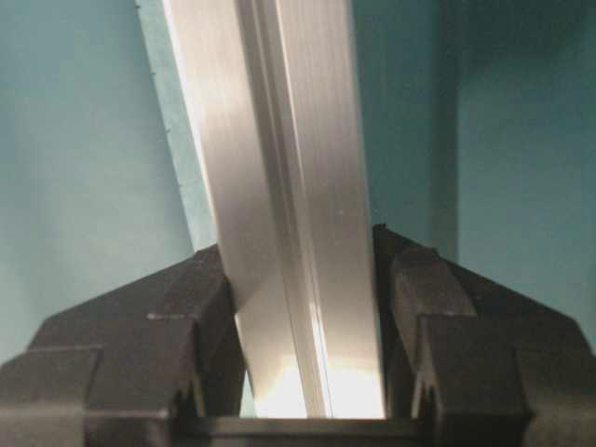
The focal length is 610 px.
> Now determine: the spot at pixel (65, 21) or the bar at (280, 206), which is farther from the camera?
the spot at pixel (65, 21)
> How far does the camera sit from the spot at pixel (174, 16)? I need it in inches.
4.0in
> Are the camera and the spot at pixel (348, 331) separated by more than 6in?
no
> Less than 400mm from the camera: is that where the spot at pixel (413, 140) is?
yes
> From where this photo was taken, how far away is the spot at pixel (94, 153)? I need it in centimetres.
20.0cm
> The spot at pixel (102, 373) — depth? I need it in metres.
0.079m
